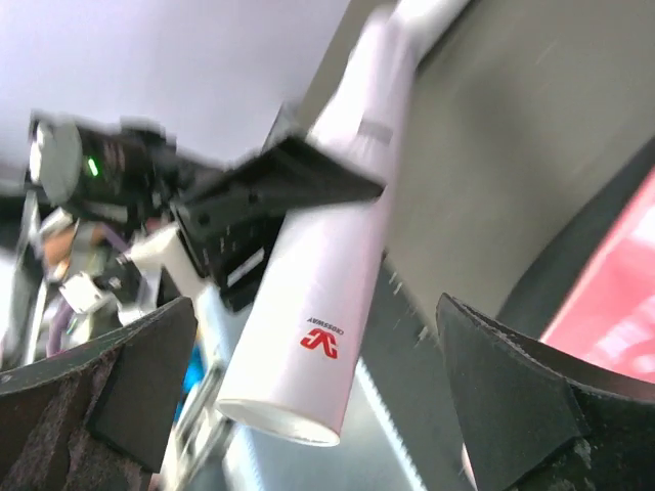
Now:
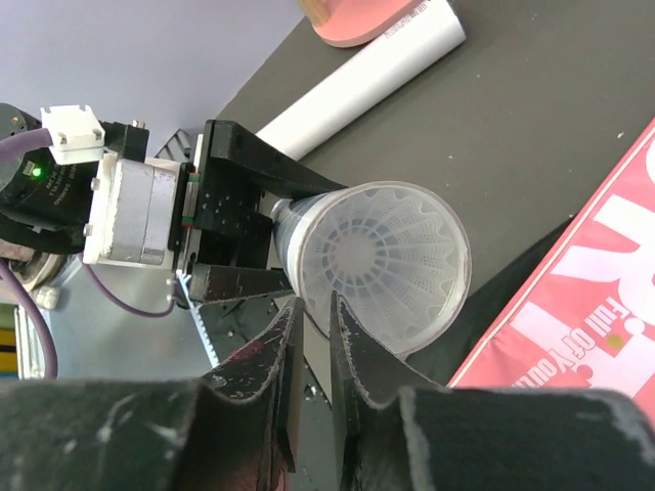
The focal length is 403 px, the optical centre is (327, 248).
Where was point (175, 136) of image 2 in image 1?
[281, 111]
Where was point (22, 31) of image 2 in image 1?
[142, 57]
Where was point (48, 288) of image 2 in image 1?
hidden
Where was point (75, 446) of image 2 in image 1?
on the gripper
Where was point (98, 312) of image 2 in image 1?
hidden
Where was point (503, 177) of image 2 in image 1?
[614, 56]
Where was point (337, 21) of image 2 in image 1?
out of view
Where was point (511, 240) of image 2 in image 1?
[630, 133]
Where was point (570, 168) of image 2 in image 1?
out of view
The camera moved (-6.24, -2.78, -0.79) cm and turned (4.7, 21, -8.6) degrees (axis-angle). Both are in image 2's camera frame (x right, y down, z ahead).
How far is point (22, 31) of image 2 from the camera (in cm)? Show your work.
Same point in image 1: (142, 57)
Lens distortion: small
Corrected for the turn = (142, 57) rotated by (-4.7, -21, 8.6) degrees = (-29, 8)
Parallax in x = -29 − 22 = -51 px
Pixels from centre = -29 − 327 = -356 px
Depth = (focal length × move right − pixels from centre × move ahead) / parallax = (403 × (-6.24) − (-356) × (-0.79)) / (-51) = (-2514.72 − 281.24) / (-51) = -2795.96 / (-51) = 54.8 cm
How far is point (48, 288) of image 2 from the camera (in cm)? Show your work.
Same point in image 1: hidden, so can't triangulate
Depth by eye ≈ 81.8 cm
